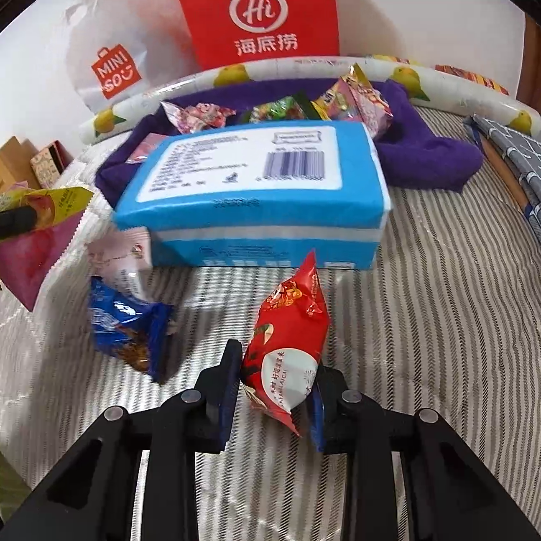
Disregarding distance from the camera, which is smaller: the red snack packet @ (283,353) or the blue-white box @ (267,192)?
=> red snack packet
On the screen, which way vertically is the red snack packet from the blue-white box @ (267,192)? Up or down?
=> down
